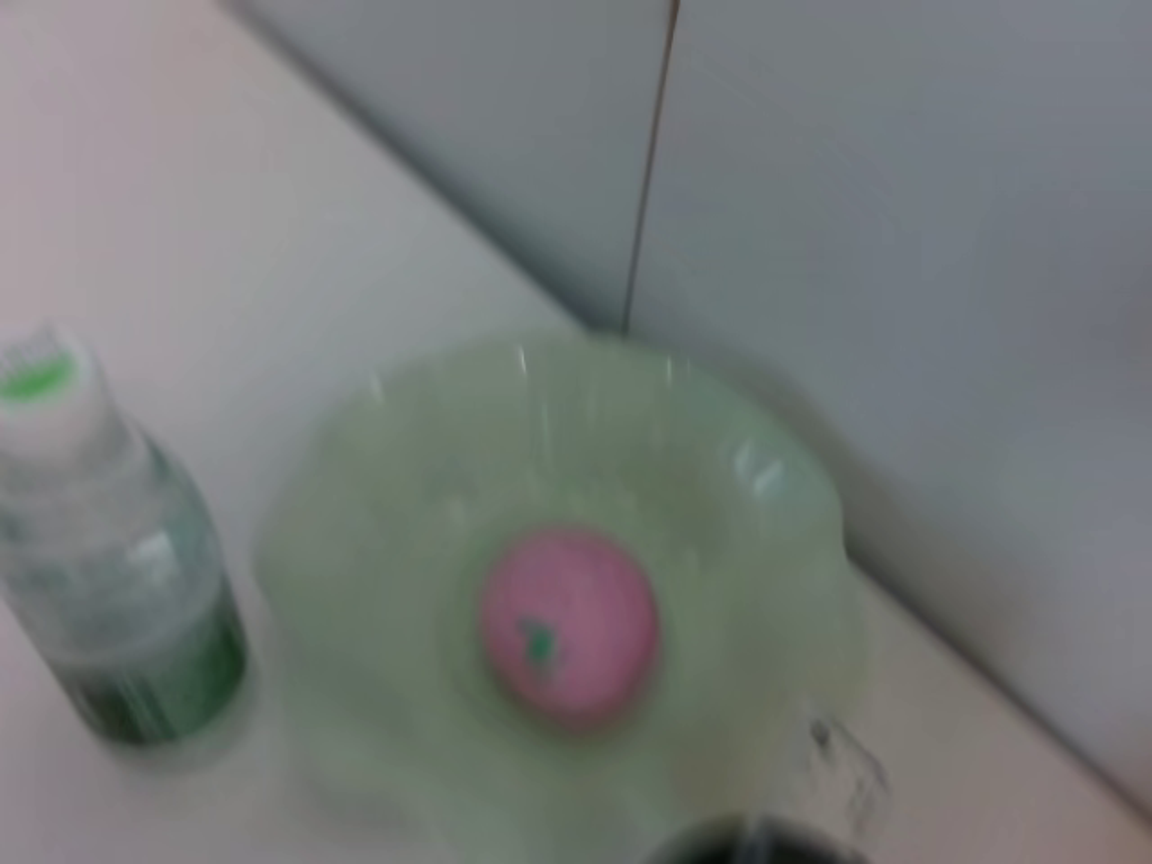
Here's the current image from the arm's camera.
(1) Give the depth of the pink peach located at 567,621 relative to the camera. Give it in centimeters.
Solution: 38.0
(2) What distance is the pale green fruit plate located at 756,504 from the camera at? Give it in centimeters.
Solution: 43.2
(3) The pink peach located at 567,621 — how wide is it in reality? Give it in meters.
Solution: 0.067
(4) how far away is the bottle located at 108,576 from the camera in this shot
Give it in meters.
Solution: 0.303
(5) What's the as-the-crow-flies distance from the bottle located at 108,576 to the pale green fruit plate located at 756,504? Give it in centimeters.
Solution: 23.7
